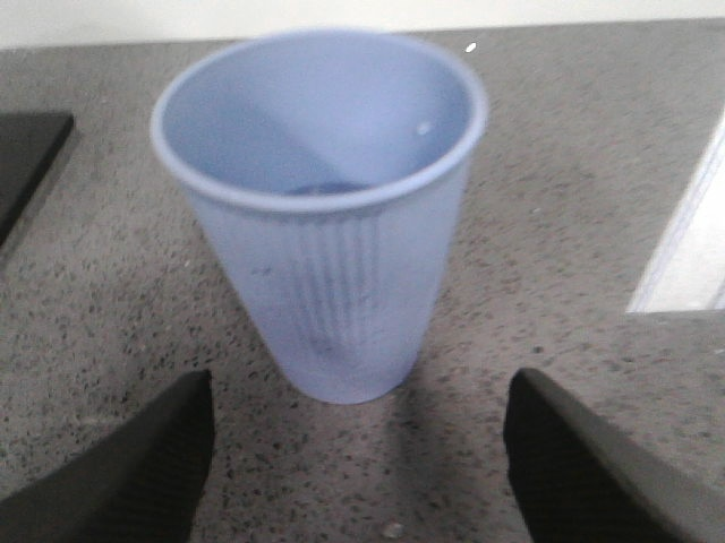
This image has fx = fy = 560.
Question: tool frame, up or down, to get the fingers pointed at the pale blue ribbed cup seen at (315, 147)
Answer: up

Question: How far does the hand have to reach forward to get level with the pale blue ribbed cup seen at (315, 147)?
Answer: 8.9 centimetres

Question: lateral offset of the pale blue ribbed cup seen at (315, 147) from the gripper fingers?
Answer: 1.8 centimetres to the left

